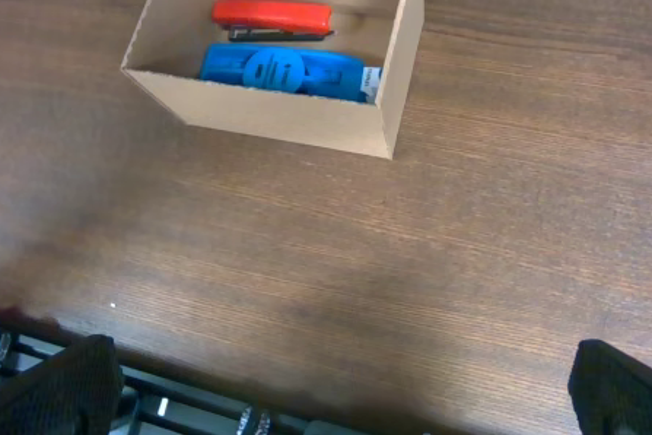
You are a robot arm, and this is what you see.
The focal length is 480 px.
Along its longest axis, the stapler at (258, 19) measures 101 millimeters.
